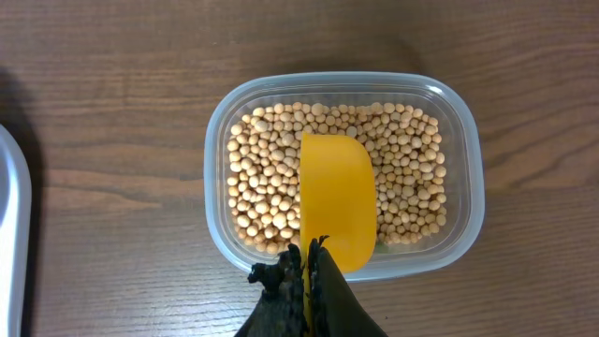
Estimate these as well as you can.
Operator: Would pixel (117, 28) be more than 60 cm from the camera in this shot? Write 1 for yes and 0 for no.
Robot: 0
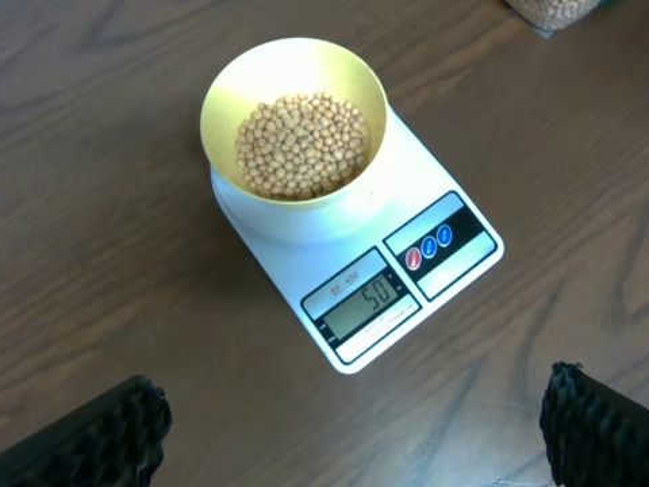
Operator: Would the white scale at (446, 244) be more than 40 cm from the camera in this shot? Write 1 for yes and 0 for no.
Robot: 0
